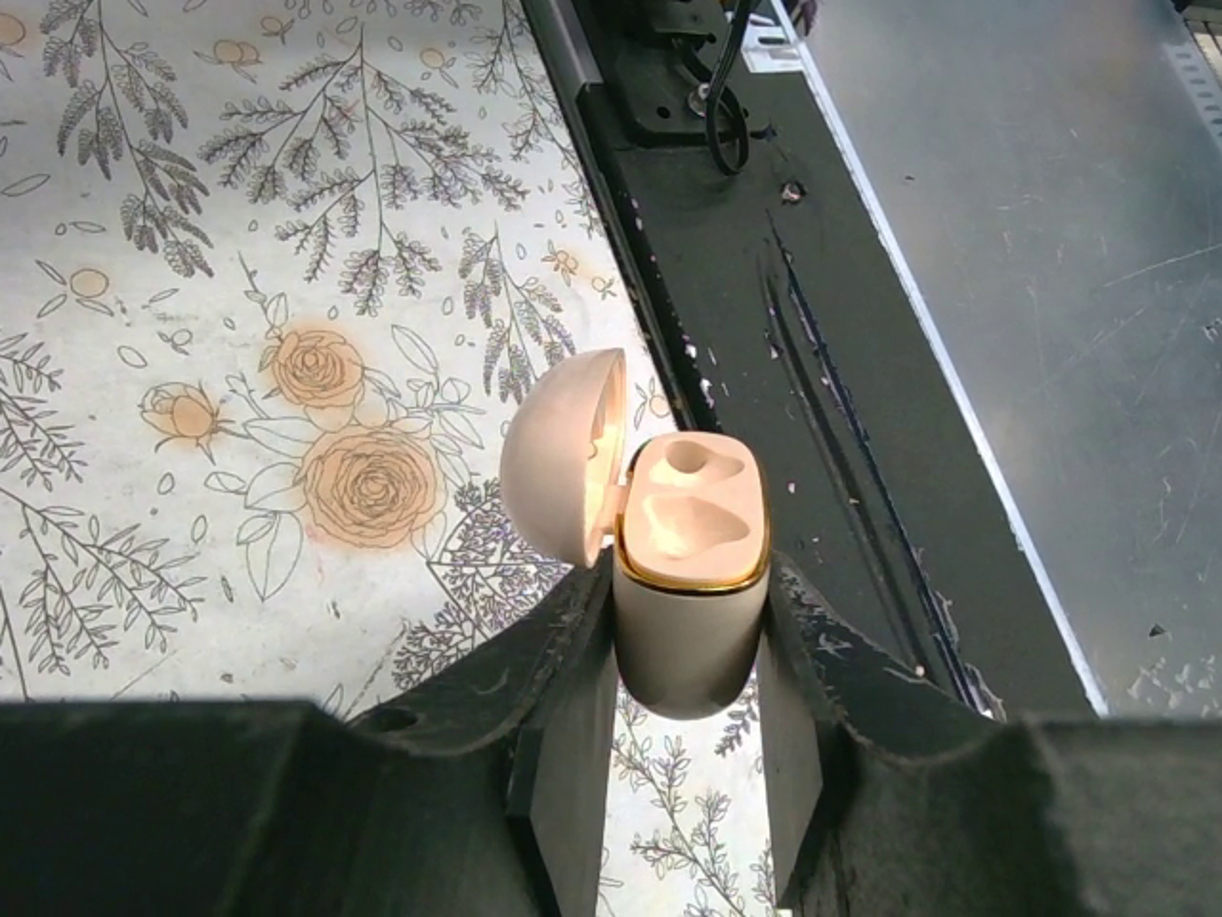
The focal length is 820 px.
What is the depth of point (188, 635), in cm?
21.7
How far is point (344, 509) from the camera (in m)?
0.245
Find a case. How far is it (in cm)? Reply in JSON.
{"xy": [680, 511], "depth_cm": 11.9}
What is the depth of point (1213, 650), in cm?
38.1
